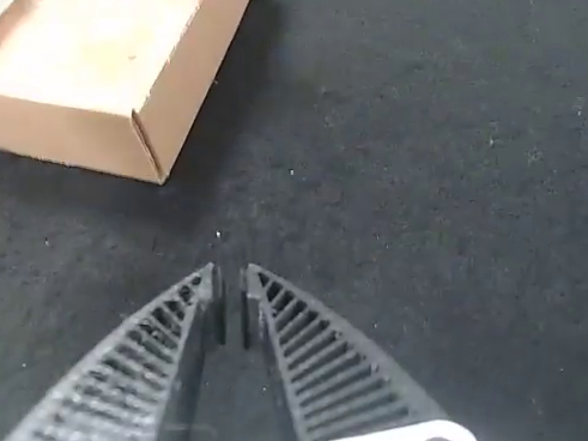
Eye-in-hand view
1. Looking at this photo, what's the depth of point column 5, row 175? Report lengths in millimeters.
about 266 mm
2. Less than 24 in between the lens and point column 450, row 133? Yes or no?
yes
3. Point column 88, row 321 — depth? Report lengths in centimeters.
about 22.8 cm
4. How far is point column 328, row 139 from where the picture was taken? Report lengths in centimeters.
about 26.5 cm
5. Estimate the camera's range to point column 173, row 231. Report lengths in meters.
about 0.246 m
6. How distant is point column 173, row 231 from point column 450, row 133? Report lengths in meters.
about 0.139 m
